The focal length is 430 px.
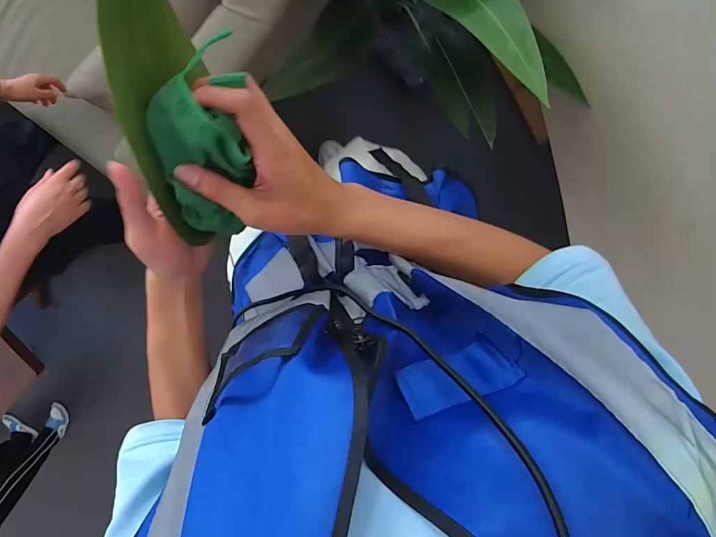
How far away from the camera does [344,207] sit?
343mm

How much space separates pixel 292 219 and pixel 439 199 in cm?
21.2

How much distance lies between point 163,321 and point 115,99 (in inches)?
8.23

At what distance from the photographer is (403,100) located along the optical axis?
4.538 ft

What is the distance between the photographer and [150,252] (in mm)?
306

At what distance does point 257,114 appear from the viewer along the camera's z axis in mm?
281

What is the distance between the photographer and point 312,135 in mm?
1606

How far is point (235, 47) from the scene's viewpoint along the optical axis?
67.4 cm

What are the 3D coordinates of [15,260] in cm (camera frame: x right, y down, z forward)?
(-45.6, -1.7, 44.4)

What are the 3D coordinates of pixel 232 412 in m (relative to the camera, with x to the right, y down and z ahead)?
(-0.081, 0.097, 0.267)

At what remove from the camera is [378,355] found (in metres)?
0.27

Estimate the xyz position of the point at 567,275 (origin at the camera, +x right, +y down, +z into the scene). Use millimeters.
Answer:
(181, 4, 334)

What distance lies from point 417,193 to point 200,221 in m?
0.26

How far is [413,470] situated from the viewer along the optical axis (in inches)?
8.53

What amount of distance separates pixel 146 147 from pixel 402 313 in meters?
0.24

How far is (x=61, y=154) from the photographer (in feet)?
2.94

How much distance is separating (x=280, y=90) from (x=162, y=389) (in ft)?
1.39
